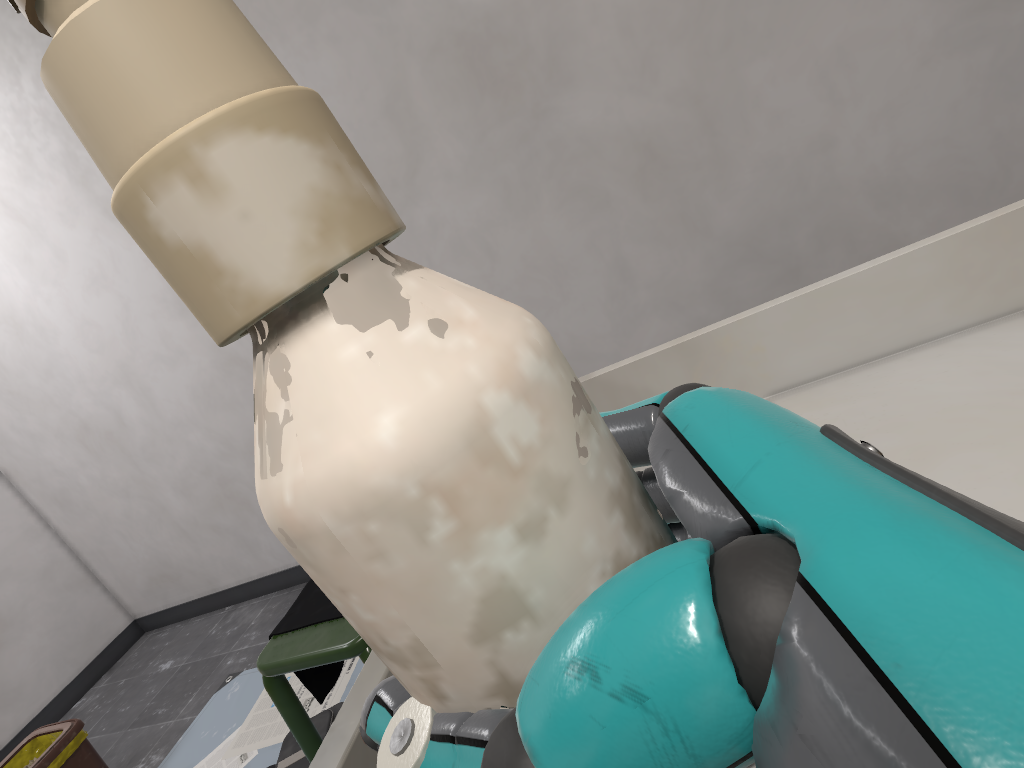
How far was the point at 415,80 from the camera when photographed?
5.307 feet

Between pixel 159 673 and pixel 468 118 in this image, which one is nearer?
pixel 468 118

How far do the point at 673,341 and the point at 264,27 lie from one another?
170.1 centimetres

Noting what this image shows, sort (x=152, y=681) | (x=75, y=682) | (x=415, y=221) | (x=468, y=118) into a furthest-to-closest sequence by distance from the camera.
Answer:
(x=75, y=682)
(x=152, y=681)
(x=415, y=221)
(x=468, y=118)

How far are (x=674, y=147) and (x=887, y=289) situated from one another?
4.018 ft

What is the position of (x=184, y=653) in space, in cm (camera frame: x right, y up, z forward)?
(-143.1, -117.8, 259.8)

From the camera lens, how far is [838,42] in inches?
53.76

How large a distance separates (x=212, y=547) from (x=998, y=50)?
10.281ft

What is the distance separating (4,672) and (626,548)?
11.542 feet

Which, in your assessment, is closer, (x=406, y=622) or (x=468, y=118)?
(x=406, y=622)

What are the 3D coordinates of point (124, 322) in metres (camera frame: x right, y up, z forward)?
(-1.451, 0.230, 2.227)

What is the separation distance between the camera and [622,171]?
1592mm

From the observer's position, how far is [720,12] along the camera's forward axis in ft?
4.572

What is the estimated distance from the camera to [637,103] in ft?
4.971

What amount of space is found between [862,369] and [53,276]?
105.06 inches

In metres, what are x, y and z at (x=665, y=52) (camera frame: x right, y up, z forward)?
(0.375, 0.810, 1.454)

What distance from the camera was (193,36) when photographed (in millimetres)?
63

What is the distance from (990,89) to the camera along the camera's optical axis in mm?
1337

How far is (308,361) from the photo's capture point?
0.224 feet

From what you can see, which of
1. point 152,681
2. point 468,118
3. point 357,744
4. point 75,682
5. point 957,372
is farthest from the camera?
point 75,682

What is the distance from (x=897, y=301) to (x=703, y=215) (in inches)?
48.27

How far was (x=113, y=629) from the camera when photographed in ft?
9.714

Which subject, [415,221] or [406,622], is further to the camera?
[415,221]
